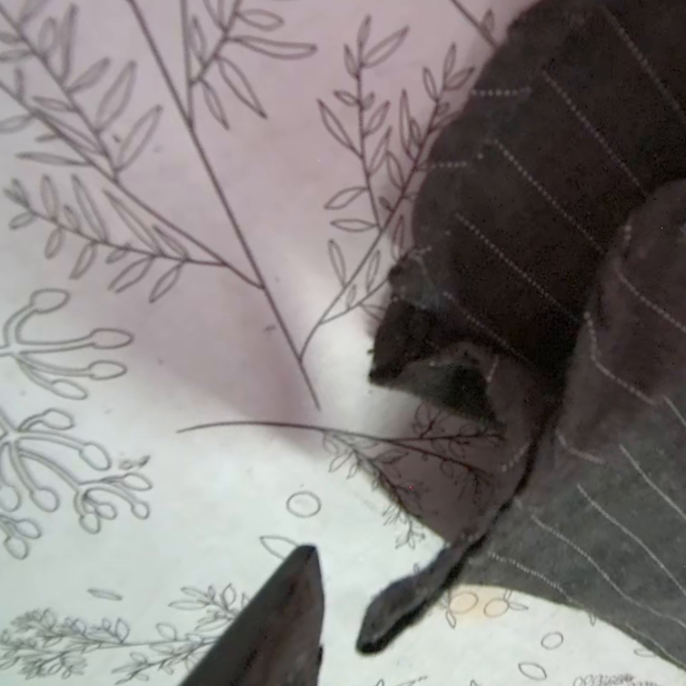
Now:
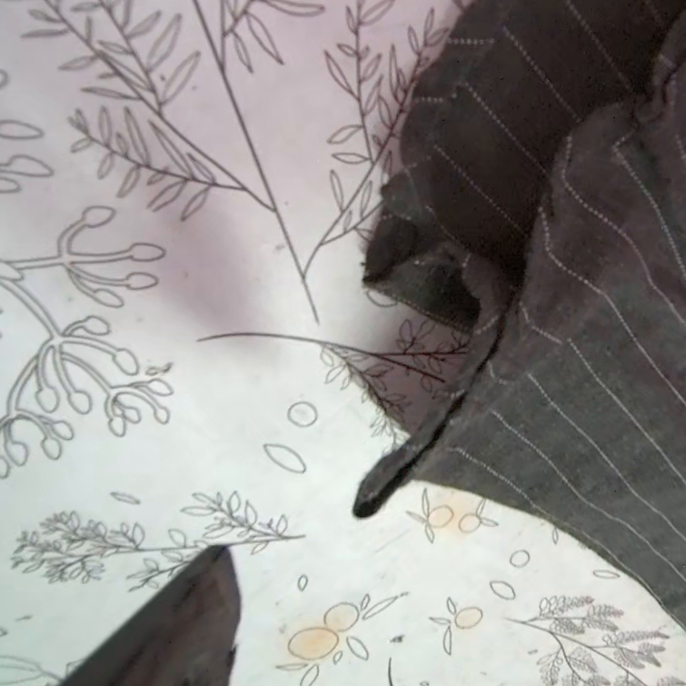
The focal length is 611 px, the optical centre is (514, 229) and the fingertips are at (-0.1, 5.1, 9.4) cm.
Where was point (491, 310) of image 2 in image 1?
[524, 434]
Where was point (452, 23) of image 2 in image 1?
[478, 63]
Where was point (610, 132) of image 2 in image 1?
[679, 213]
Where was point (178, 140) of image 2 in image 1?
[141, 211]
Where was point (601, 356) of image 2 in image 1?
[653, 455]
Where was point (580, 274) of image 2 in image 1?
[631, 384]
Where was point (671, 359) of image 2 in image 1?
out of view
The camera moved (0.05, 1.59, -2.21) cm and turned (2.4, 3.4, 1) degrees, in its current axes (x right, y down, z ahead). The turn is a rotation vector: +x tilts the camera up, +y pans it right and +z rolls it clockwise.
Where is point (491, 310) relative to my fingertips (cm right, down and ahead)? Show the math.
In image 1: (524, 434)
Lens distortion: small
With the camera's turn undone = (524, 434) rotated by (-2.4, -3.4, -1) degrees = (491, 463)
Parallax in y = 463 − 310 = 153 px
Pixels from centre = 463 − 229 = 234 px
Depth = (focal length × move down − pixels from centre × move ahead) ÷ parallax = (611 × 1.59 − 234 × (-2.21)) ÷ 153 = (971.49 − (-517.14)) ÷ 153 = 1488.63 ÷ 153 = 9.7 cm
Right of the camera = (x − centre x) × depth ÷ focal length = (491 − 514) × 9.7 ÷ 611 = -0.4 cm
Down from the camera = (y − centre y) × depth ÷ focal length = (310 − 229) × 9.7 ÷ 611 = 1.3 cm
From the fingertips = (right, down, depth) − fingertips = (-0.4, 1.3, 9.7) − (-0.1, 5.1, 9.4) = (-0.3, -3.8, 0.3) cm
If I closed now, would that point be between the fingertips? no
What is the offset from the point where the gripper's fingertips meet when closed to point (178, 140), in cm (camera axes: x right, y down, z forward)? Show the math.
In image 1: (141, 211)
Lens distortion: small
With the camera's turn undone = (141, 211) rotated by (-2.4, -3.4, -1) degrees = (89, 243)
Parallax in y = 243 − 140 = 103 px
Pixels from centre = 243 − 229 = 14 px
Depth = (focal length × move down − pixels from centre × move ahead) ÷ parallax = (611 × 1.59 − 14 × (-2.21)) ÷ 103 = (971.49 − (-30.94)) ÷ 103 = 1002.43 ÷ 103 = 9.7 cm
Right of the camera = (x − centre x) × depth ÷ focal length = (178 − 514) × 9.7 ÷ 611 = -5.3 cm
Down from the camera = (y − centre y) × depth ÷ focal length = (140 − 229) × 9.7 ÷ 611 = -1.4 cm
From the fingertips = (right, down, depth) − fingertips = (-5.3, -1.4, 9.7) − (-0.1, 5.1, 9.4) = (-5.2, -6.5, 0.3) cm
If I closed now, would that point be between the fingertips? no
